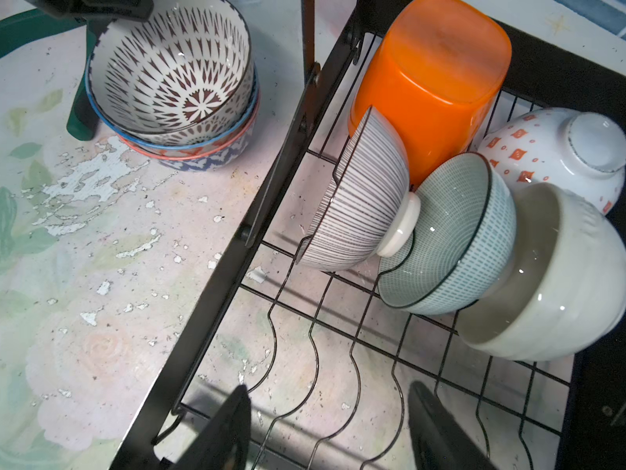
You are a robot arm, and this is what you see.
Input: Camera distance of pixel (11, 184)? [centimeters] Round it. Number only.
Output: 26
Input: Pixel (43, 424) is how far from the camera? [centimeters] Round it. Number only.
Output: 21
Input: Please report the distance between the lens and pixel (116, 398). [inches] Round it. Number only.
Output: 9
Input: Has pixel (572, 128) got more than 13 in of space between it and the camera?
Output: No
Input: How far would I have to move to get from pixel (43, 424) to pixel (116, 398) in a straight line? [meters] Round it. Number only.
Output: 0.05
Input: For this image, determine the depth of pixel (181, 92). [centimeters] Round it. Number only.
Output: 24
